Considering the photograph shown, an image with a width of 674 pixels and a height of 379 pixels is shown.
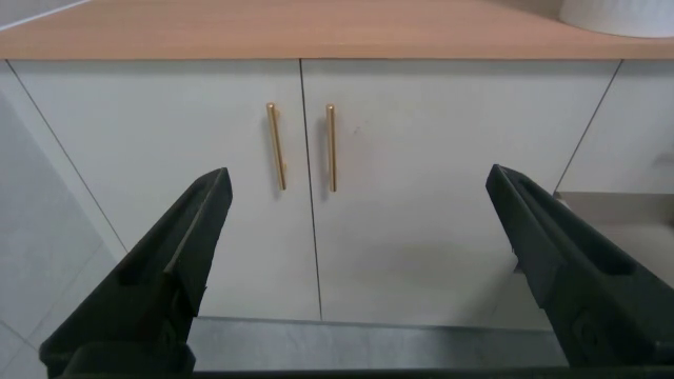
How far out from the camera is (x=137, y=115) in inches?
18.62

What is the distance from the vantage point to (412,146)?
0.50 m

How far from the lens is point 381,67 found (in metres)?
0.42

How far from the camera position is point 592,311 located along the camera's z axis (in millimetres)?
75

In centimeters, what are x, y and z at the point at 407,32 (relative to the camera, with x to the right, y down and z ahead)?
(9.3, -20.5, 43.7)

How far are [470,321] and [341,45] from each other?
2.340 feet

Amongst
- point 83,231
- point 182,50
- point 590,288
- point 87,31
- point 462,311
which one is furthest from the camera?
point 462,311

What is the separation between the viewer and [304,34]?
43.1 cm

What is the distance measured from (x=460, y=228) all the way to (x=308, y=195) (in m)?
0.28

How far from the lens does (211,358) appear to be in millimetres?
881

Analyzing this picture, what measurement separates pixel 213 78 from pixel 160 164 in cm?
17.8

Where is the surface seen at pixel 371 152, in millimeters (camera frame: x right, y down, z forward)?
(55, -61, 510)

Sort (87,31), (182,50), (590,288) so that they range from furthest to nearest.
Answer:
1. (87,31)
2. (182,50)
3. (590,288)

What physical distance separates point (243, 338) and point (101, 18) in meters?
0.77

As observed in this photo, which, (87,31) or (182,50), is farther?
(87,31)

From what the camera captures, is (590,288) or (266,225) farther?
(266,225)

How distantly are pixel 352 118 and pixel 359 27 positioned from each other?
0.12m

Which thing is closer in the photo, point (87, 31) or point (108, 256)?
point (87, 31)

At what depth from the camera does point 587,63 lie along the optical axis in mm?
417

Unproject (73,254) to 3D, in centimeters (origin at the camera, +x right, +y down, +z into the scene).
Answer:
(-44.8, 10.4, 59.3)

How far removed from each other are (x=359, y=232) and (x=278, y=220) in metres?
0.15

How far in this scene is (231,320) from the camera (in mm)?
945

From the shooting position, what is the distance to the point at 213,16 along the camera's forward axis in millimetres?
517
